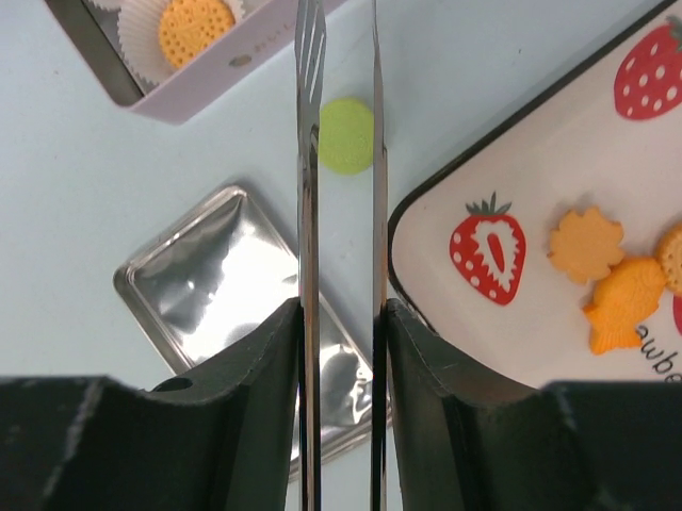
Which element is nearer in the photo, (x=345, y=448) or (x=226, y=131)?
(x=226, y=131)

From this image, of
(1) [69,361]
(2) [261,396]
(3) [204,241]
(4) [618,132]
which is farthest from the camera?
(1) [69,361]

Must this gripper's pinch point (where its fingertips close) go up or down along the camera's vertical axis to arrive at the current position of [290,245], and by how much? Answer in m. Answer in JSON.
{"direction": "up", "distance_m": 0.025}

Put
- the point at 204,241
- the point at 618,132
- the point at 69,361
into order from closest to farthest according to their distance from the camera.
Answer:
1. the point at 618,132
2. the point at 204,241
3. the point at 69,361

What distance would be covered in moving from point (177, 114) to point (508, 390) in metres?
0.255

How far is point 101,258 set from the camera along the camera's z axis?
294 mm

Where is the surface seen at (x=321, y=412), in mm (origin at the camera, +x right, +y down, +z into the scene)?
(-17, 108, 290)

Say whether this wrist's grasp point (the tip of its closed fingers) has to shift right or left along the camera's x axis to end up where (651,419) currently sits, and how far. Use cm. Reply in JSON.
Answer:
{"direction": "right", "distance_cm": 2.5}

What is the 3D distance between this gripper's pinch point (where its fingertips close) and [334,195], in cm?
13.2

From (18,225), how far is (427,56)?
307 mm

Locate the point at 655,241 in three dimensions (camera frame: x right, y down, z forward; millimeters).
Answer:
(185, -10, 246)

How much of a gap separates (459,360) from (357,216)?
18.7 centimetres

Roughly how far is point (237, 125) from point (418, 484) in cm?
24.2

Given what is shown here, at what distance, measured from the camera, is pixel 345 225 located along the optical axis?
270 mm

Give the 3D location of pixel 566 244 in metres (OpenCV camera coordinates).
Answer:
(0.128, -0.008, 0.240)

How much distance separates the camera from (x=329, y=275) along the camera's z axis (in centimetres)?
27.6

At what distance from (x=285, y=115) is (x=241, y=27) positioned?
0.061 m

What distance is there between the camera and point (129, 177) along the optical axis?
0.283 meters

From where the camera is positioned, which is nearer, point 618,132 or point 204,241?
point 618,132

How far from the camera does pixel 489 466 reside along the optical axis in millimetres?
50

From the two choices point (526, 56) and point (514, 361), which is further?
point (514, 361)

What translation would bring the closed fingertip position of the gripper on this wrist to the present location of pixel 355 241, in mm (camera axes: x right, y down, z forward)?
(7, -28, 122)

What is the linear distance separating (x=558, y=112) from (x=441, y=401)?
237 millimetres

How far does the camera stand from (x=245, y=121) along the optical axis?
26.8cm

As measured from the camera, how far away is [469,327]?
0.878ft

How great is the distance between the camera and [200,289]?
0.287 m

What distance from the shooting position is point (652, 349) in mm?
256
